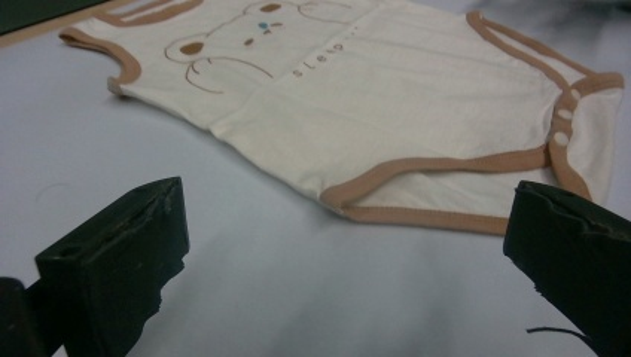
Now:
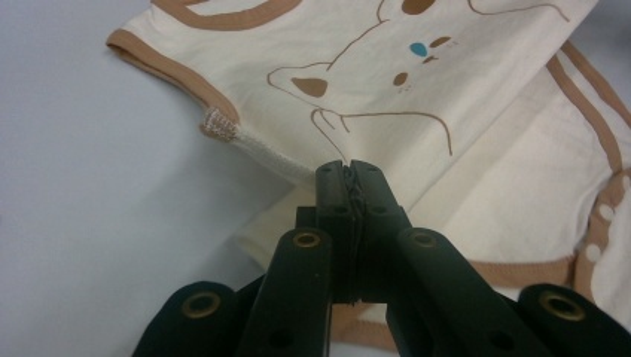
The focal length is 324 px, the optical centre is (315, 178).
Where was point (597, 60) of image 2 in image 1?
[528, 31]
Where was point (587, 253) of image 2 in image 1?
[556, 141]
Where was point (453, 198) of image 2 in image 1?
[432, 122]
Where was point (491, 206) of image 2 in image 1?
[466, 122]
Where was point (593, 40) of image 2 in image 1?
[521, 21]
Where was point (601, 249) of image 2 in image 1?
[568, 137]
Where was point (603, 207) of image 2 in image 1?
[561, 111]
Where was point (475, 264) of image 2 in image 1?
[464, 161]
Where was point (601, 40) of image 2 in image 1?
[528, 21]
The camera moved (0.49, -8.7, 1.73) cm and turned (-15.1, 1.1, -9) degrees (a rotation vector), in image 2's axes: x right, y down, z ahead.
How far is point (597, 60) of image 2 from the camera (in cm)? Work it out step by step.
Match in image 1: (528, 31)
Lens distortion: small
Corrected for the turn = (528, 31) rotated by (15.1, -1.1, 9) degrees = (583, -42)
Disparity in y = -42 - 60 = -102 px
Pixels from centre = -42 - 178 = -220 px
Depth = (focal length * move down - pixels from centre * move ahead) / disparity = (324 * (-8.7) - (-220) * 1.73) / (-102) = (-2818.8 - (-380.6)) / (-102) = -2438.2 / (-102) = 23.9 cm
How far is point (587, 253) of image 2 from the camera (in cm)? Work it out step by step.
Match in image 1: (556, 141)
Lens distortion: small
Corrected for the turn = (556, 141) rotated by (15.1, -1.1, 9) degrees = (568, 92)
Disparity in y = 92 - 253 = -161 px
Pixels from centre = 92 - 178 = -86 px
Depth = (focal length * move down - pixels from centre * move ahead) / disparity = (324 * (-8.7) - (-86) * 1.73) / (-161) = (-2818.8 - (-148.78)) / (-161) = -2670.02 / (-161) = 16.6 cm
